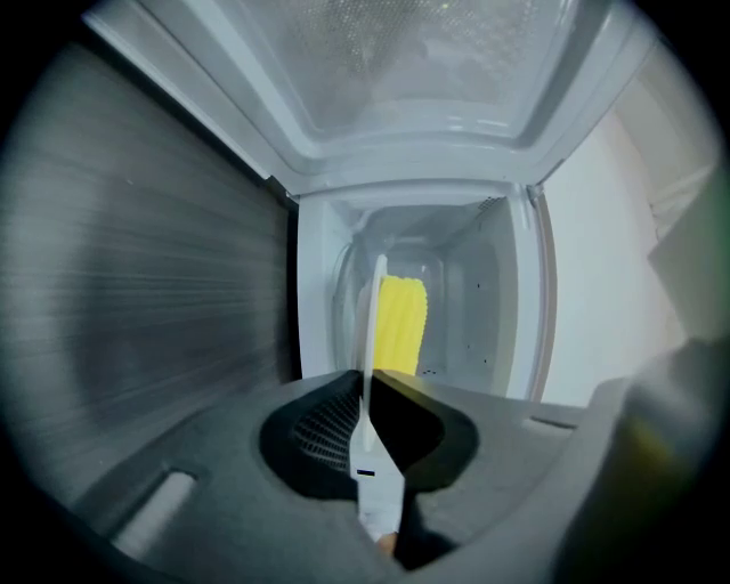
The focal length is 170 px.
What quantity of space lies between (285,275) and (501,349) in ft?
0.78

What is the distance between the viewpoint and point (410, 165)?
0.11 metres

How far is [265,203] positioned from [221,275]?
0.252ft

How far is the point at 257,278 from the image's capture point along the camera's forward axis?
0.13 metres

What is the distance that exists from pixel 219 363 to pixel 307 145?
0.523 ft

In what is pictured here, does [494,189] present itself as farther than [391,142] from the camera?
Yes

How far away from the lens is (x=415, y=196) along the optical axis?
0.15 m

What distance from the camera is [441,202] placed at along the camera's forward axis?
156mm

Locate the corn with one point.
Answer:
(400, 325)

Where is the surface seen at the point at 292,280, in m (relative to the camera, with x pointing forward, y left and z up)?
(0.177, 0.078, 0.010)

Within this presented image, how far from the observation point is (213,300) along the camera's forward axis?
0.09 metres

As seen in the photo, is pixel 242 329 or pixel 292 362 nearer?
pixel 242 329

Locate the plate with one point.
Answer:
(370, 342)

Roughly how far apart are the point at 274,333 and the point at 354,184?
0.503ft

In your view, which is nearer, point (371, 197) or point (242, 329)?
point (242, 329)

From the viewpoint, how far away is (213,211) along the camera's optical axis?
87mm

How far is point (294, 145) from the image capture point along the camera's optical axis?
0.298ft

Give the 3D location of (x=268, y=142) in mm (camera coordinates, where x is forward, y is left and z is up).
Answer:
(83, 63, 97)

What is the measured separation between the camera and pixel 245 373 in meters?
0.11
